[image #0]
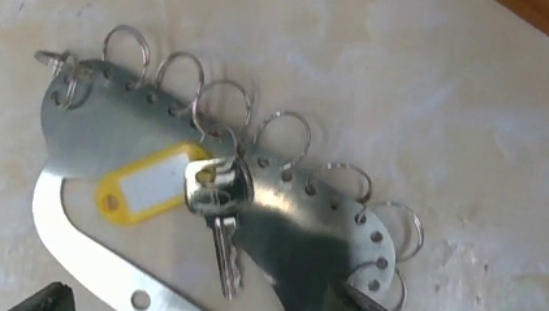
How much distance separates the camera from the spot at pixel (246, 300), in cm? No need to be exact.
approximately 21 cm
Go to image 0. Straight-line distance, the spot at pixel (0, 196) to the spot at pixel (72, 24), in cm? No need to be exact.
approximately 8 cm
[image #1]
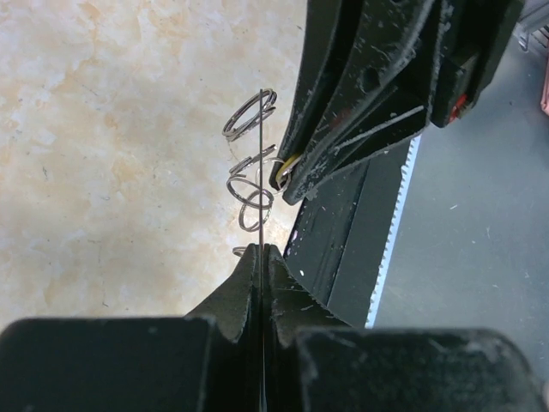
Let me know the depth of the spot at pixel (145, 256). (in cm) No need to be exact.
approximately 33 cm
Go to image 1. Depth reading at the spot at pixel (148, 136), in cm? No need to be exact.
approximately 35 cm
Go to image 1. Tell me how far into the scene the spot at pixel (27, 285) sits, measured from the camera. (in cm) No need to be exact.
approximately 28 cm
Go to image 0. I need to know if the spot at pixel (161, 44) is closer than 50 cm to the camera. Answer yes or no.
yes
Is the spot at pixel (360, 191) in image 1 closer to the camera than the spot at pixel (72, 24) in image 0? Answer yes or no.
no
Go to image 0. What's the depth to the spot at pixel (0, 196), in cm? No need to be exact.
approximately 22 cm
